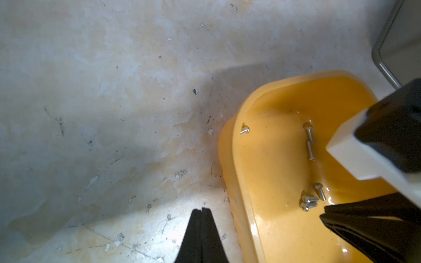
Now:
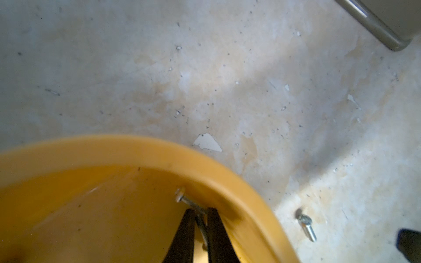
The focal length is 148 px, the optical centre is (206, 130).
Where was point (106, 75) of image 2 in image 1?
[289, 73]
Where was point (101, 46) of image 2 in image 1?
[289, 62]
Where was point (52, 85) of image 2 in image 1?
[273, 70]
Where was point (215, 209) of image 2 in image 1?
moved
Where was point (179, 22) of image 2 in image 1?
[315, 62]
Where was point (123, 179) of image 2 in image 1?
[287, 114]
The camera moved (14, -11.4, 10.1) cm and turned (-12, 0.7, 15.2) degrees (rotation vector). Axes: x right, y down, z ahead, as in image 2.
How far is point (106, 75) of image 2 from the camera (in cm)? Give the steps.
Match in image 1: (289, 73)
Lens distortion: small
Corrected for the turn = (289, 73) rotated by (12, -0.7, -15.2) degrees = (273, 11)
Disparity in x = 273 - 106 = 167 px
Pixels from centre = 273 - 206 = 67 px
Depth = (focal length * move right - pixels from centre * move ahead) / disparity = (148 * 14 - 67 * 10.1) / 167 = (2072 - 676.7) / 167 = 1395.3 / 167 = 8.4 cm
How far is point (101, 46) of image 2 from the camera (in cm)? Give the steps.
Match in image 1: (289, 62)
Lens distortion: small
Corrected for the turn = (289, 62) rotated by (12, -0.7, -15.2) degrees = (271, -3)
Disparity in x = 271 - 101 = 170 px
Pixels from centre = 271 - 206 = 65 px
Depth = (focal length * move right - pixels from centre * move ahead) / disparity = (148 * 14 - 65 * 10.1) / 170 = (2072 - 656.5) / 170 = 1415.5 / 170 = 8.3 cm
